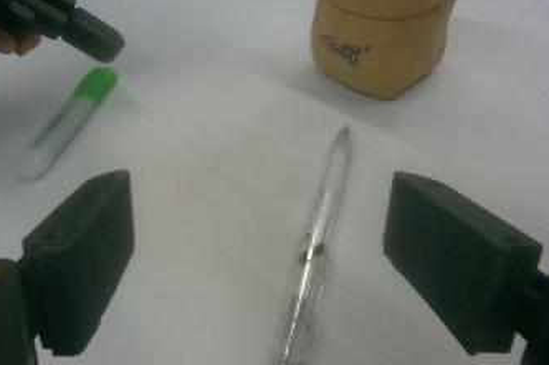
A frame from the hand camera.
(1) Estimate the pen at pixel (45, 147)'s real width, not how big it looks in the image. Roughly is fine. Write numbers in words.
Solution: two centimetres
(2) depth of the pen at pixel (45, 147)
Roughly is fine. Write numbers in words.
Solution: twenty-seven centimetres
